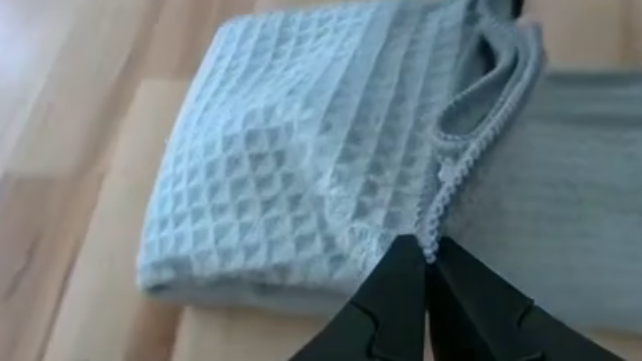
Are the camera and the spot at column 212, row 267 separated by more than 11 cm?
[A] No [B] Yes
[B] Yes
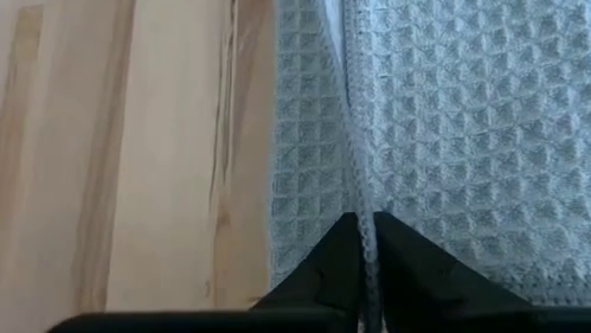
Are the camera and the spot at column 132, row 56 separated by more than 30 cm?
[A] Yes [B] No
[B] No
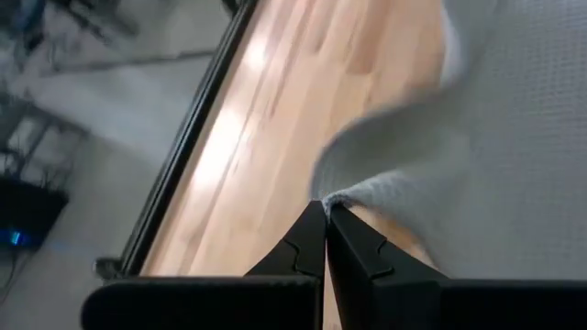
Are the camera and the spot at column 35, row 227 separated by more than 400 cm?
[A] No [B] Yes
[A] No
